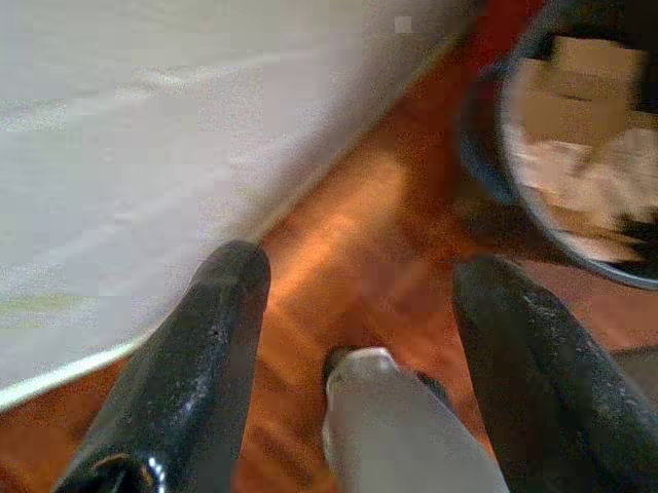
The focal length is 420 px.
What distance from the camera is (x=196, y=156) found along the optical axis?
1.036ft

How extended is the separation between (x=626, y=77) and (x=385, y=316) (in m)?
0.42

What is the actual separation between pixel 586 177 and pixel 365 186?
29.5 cm

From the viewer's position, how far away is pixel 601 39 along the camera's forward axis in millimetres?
429

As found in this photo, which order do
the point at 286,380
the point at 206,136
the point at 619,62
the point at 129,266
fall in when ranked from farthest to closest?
the point at 286,380 > the point at 619,62 > the point at 129,266 > the point at 206,136

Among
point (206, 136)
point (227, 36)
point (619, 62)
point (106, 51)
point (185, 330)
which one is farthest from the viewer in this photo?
point (619, 62)

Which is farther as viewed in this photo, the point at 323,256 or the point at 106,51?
the point at 323,256

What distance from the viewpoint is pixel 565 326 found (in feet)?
0.22

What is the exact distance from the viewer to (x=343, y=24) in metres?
0.35

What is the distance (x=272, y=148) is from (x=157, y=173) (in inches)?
6.31

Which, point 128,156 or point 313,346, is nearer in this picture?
point 128,156

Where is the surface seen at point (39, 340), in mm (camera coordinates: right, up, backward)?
(-234, -75, -335)

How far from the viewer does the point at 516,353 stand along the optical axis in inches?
2.76

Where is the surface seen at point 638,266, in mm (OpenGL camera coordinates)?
(299, -18, -394)

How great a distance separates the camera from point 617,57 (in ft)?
1.44

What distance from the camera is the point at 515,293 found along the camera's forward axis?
0.08 metres

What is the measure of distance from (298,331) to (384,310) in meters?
0.14

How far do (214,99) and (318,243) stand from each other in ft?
1.25

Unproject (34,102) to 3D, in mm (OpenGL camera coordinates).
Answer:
(-125, 62, -175)

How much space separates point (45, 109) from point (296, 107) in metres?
0.25

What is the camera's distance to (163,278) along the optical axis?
456 millimetres

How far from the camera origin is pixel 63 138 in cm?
20.0

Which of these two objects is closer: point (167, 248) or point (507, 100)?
point (507, 100)
